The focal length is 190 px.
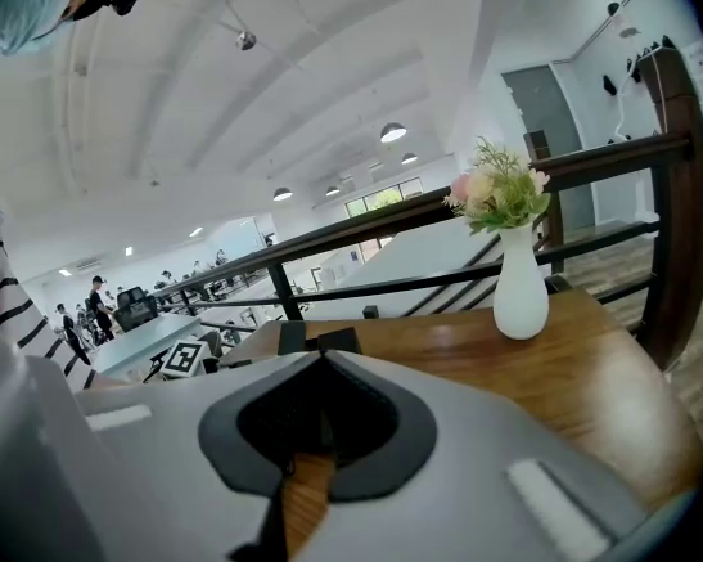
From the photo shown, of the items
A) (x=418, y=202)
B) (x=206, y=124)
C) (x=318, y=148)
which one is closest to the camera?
(x=418, y=202)

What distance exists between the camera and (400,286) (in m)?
0.61

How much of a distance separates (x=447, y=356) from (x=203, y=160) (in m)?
5.63

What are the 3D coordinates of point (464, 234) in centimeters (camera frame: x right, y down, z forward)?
(112.4, -43.0, 178.5)

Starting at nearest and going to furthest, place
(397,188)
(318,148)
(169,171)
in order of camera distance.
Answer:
(169,171) < (318,148) < (397,188)

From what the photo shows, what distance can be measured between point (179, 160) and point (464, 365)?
18.105 feet

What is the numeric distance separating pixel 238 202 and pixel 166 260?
2555 millimetres

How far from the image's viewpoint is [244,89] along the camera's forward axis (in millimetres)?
2068

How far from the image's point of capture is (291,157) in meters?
4.84

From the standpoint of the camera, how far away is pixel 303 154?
489.4 centimetres

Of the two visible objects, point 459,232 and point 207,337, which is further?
point 459,232

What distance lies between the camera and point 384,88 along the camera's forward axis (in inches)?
118.30

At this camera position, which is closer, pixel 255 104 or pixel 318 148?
pixel 255 104

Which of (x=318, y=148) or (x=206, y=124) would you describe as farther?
(x=318, y=148)

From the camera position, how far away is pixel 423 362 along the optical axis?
1.308 ft

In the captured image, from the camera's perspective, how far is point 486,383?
0.958ft

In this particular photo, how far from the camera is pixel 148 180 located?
8.514 ft

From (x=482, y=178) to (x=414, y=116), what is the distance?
19.542 ft

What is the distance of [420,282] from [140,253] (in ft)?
17.86

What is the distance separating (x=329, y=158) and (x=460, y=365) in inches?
254.25

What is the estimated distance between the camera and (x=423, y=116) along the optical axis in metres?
4.14

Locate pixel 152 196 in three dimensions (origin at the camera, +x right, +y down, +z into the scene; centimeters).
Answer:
(-447.6, -185.2, 276.3)

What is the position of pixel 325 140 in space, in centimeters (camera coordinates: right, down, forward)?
(-61.3, -388.4, 455.4)
